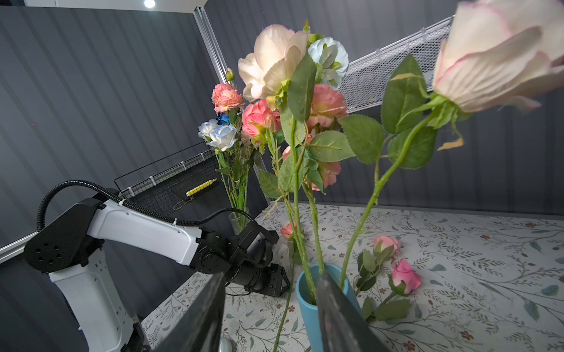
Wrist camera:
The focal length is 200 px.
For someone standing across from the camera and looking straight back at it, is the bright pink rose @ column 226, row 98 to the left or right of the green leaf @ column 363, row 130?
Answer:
right
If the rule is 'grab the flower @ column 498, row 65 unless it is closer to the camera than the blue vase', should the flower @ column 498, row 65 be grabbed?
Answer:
no
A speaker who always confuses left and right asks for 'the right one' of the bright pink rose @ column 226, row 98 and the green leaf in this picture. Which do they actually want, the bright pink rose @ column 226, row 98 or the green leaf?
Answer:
the bright pink rose
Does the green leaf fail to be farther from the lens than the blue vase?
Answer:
yes
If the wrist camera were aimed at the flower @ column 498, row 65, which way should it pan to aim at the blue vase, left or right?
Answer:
left
